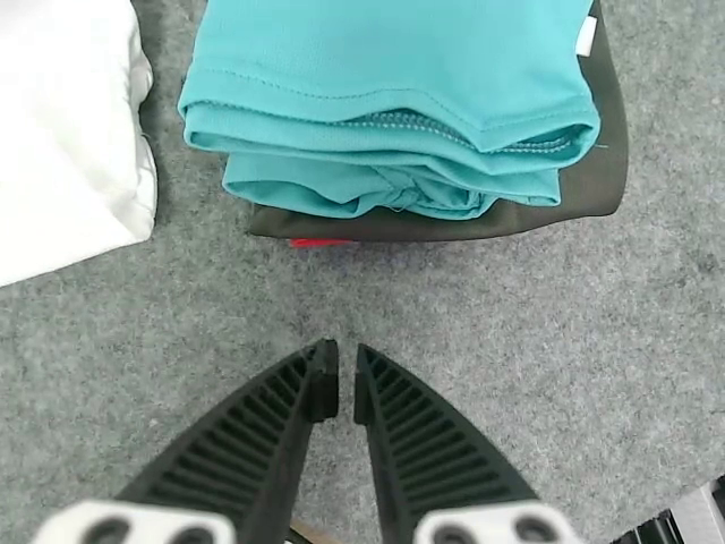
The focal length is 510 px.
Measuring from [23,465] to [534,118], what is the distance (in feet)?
0.768

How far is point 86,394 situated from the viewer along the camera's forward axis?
0.206 m

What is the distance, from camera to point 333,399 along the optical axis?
5.00 inches

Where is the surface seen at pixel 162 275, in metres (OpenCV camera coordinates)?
(-0.089, 0.001, 0.216)

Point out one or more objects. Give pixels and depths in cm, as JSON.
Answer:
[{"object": "teal shirt", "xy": [385, 67], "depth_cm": 18.0}]

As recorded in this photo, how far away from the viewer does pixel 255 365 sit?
0.723 ft

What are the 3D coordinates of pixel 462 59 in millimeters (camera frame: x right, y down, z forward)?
(32, -77, 185)

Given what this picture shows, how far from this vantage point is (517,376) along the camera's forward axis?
9.67 inches

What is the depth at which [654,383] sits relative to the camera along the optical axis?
261 mm

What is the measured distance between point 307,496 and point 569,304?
153 millimetres

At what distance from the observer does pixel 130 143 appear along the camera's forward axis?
0.687 feet

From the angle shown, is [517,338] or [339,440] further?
[517,338]

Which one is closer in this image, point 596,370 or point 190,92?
point 190,92

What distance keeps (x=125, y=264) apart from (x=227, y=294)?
0.043 m

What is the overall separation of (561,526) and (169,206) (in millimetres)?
197

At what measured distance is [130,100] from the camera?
0.216 meters

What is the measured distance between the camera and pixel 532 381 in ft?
0.810

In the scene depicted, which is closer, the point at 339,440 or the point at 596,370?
the point at 339,440
